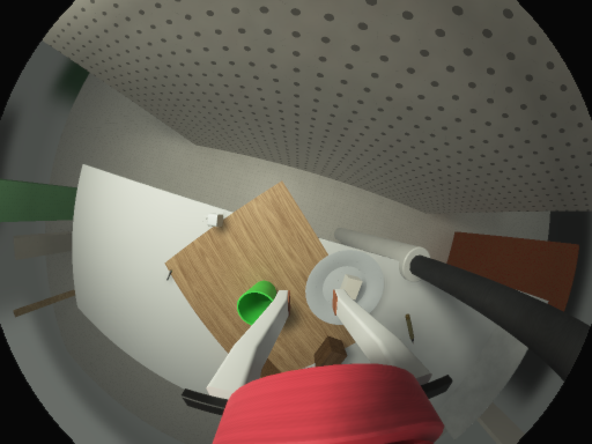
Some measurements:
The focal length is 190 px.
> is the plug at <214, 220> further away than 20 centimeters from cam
yep
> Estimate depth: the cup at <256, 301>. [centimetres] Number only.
41.1
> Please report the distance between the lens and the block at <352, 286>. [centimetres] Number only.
39.0
